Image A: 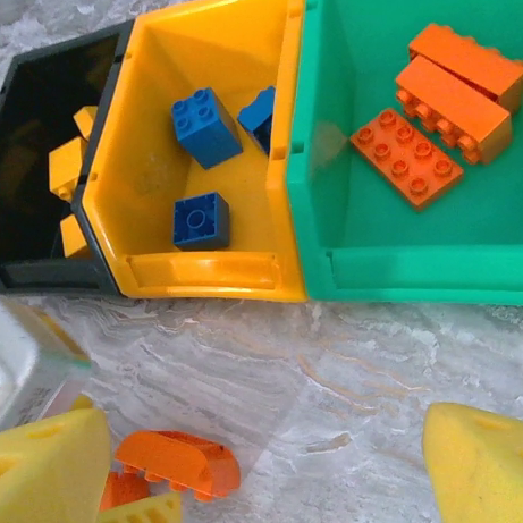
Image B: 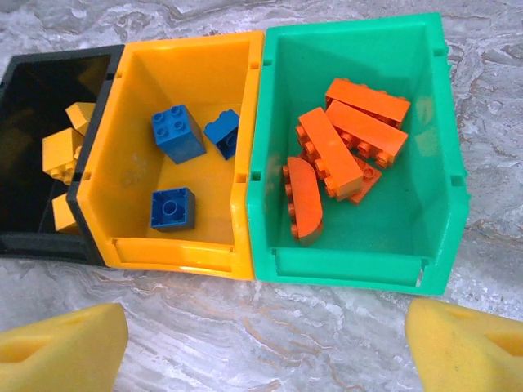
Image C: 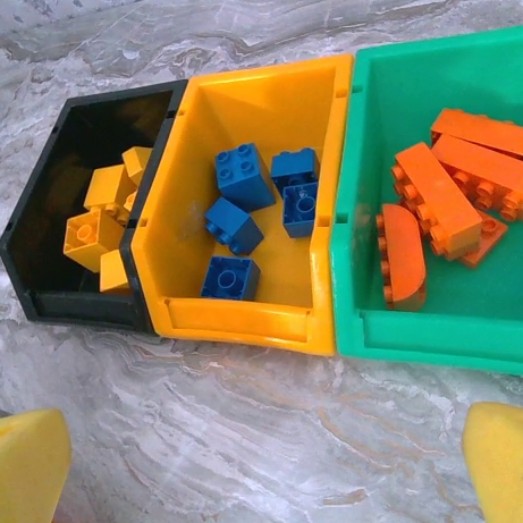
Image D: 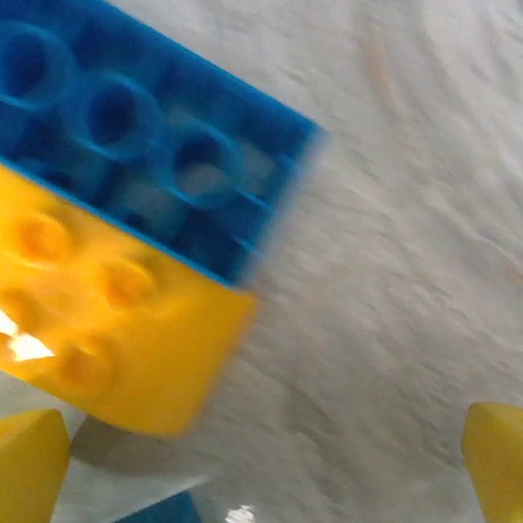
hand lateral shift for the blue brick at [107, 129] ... 3 cm to the left
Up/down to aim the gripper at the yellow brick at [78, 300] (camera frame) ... up
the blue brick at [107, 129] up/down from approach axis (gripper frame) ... 6 cm up
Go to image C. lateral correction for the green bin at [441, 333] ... 9 cm to the right
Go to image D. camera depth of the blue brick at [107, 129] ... 8 cm
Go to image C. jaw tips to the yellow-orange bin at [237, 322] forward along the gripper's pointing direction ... 15 cm
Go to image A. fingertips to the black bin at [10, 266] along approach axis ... 21 cm
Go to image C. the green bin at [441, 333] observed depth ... 22 cm
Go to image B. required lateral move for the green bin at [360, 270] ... right
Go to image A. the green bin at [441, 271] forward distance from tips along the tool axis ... 11 cm
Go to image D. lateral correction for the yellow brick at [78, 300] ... 3 cm to the left
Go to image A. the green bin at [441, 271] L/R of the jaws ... right
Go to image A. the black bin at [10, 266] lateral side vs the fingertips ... left
